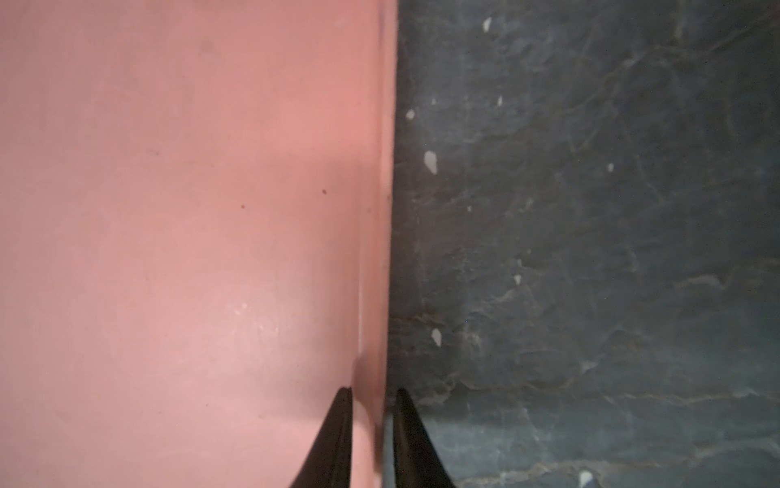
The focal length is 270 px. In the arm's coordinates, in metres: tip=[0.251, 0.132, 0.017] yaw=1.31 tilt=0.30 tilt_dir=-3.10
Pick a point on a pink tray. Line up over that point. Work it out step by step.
Pink tray: pixel (196, 129)
Where the gripper would land: (370, 391)
Offset right in the image: about -0.054 m
Offset up in the image: about 0.085 m
Image right, in the arm's axes = (cos(yaw), sin(yaw)) = (cos(1.31), sin(1.31)) = (0.258, 0.966)
Image up, in the arm's axes = (-sin(yaw), cos(yaw)) = (-0.966, 0.258)
Move = offset right * image right + offset up * image up = -0.054 * (0.258, 0.966) + 0.085 * (-0.966, 0.258) = (-0.096, -0.030) m
New position = tip + move = (0.251, 0.132) + (-0.096, -0.030) = (0.155, 0.102) m
Length of the move = sqrt((-0.096)^2 + (-0.030)^2) = 0.101 m
Lined up before the move (within 0.02 m)? 0.101 >= 0.02, so no
